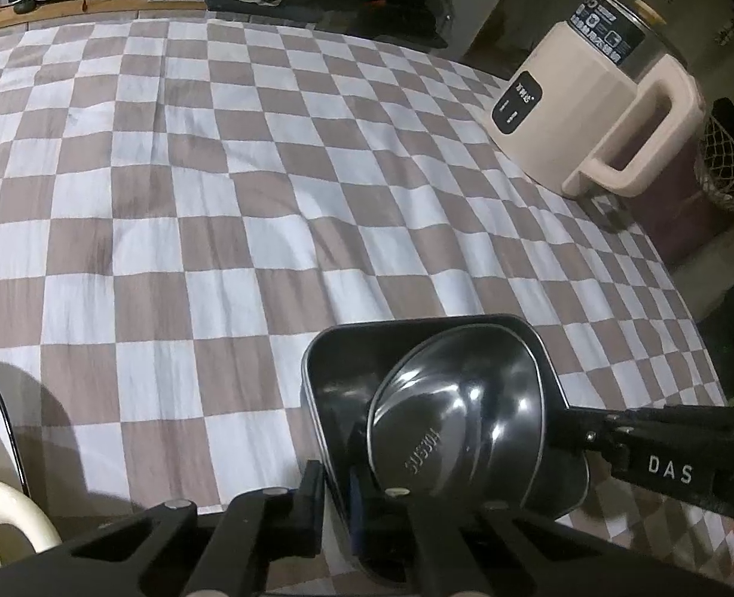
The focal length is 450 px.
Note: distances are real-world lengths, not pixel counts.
Q: I'd like to know the distance between the point at (293, 0) and the point at (78, 170).
A: approx. 1435 millimeters
Q: Tell me the distance from the camera to the point at (164, 167).
A: approx. 255 millimeters
Q: Say which is nearer to the lens: the point at (159, 401) or the point at (75, 183).
A: the point at (159, 401)
